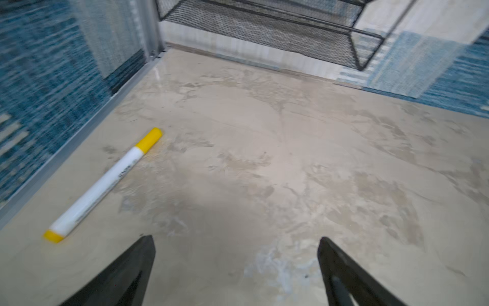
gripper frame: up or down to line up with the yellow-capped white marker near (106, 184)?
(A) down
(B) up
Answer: (A)
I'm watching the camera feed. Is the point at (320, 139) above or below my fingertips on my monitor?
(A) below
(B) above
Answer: (B)
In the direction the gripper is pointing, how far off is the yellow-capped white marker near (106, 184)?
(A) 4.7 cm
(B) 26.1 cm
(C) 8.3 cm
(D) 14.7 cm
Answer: (C)
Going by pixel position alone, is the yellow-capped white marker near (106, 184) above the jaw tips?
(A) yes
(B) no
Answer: (A)
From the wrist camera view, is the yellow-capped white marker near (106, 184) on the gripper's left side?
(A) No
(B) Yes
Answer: (B)
